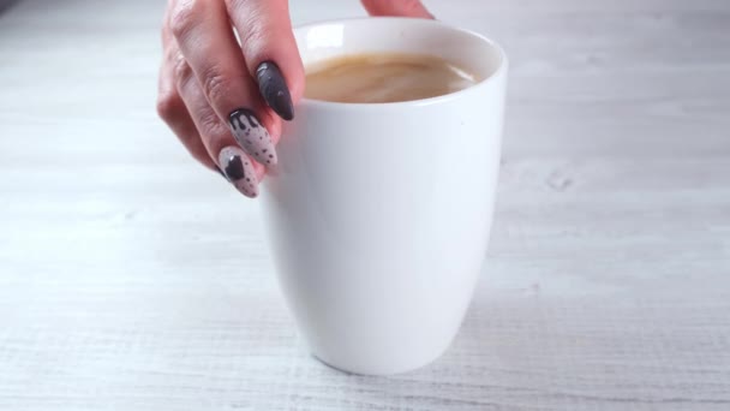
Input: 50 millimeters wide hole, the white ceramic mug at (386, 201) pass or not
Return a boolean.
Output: false
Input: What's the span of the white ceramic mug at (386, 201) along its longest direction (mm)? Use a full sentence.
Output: The physical length of the white ceramic mug at (386, 201) comes to roughly 126 millimeters.
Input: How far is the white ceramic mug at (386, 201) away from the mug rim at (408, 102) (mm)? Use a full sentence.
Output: From the white ceramic mug at (386, 201) to the mug rim at (408, 102) it is 36 millimeters.
